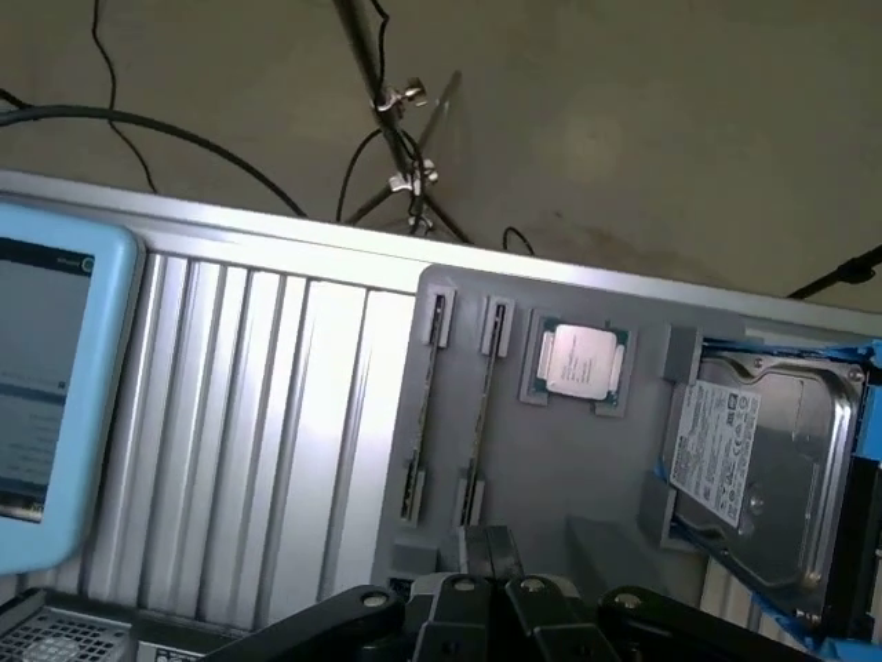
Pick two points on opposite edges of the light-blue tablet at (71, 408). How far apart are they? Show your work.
True size ≈ 20.2 cm
Edge pixels: (71, 217), (71, 555)
Apparent size = 555 − 217 = 338 px
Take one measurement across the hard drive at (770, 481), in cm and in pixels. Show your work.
True size ≈ 10.1 cm
Edge pixels: (761, 594), (782, 356)
Apparent size = √((782 − 761)² + (594 − 356)²) = 239 px
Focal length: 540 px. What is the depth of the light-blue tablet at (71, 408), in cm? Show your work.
Distance = focal length × true size ÷ apparent size = 540 × 20.2 ÷ 338 = 32.3 cm
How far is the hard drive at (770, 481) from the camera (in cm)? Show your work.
Distance = focal length × true size ÷ apparent size = 540 × 10.1 ÷ 239 = 22.8 cm
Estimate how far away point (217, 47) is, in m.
1.207
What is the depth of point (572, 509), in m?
0.344
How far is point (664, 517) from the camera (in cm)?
30.6
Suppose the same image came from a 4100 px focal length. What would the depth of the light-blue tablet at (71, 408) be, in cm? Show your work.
Distance = focal length × true size ÷ apparent size = 4100 × 20.2 ÷ 338 = 245.0 cm
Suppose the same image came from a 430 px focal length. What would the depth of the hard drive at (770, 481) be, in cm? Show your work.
Distance = focal length × true size ÷ apparent size = 430 × 10.1 ÷ 239 = 18.2 cm
